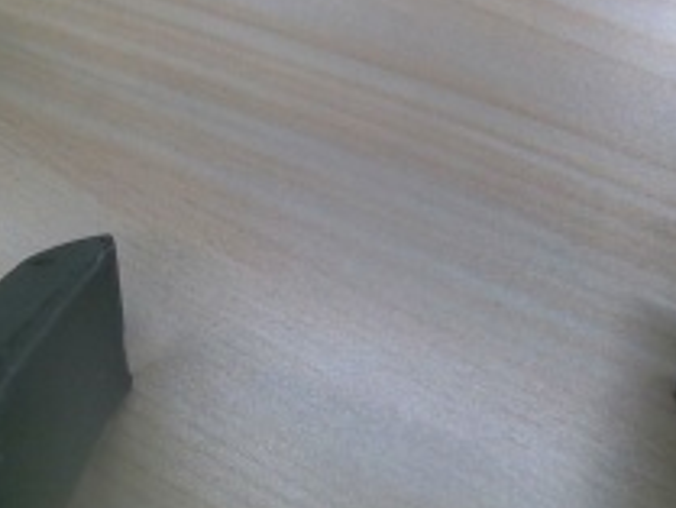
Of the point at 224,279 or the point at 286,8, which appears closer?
the point at 224,279

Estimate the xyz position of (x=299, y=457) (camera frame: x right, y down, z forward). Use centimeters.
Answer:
(-0.5, 2.8, 9.9)

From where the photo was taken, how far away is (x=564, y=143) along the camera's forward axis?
12.0cm

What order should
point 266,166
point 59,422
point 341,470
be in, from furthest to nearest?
point 266,166, point 341,470, point 59,422

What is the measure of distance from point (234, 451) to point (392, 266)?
3.6cm

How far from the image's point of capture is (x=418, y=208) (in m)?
0.115

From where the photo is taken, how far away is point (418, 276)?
110mm

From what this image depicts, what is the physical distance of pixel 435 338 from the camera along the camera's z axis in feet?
0.346

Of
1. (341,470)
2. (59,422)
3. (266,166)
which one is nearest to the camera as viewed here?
(59,422)

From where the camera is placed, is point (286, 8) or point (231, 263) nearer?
point (231, 263)

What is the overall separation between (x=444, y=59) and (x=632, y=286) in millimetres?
53

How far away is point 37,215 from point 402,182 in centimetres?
6.1

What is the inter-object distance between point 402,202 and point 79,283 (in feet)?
0.184

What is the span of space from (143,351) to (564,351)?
0.062 metres

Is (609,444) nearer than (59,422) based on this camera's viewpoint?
No

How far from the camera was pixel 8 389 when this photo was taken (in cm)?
6.3

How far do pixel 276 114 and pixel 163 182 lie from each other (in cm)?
2.3

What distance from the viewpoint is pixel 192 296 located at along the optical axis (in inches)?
4.30

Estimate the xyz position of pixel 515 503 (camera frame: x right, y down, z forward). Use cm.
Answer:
(2.4, 3.3, 9.5)

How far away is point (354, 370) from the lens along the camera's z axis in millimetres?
104

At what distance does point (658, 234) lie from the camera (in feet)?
0.369

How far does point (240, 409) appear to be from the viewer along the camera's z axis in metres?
0.101

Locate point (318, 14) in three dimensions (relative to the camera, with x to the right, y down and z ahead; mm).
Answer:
(-4, -46, 135)
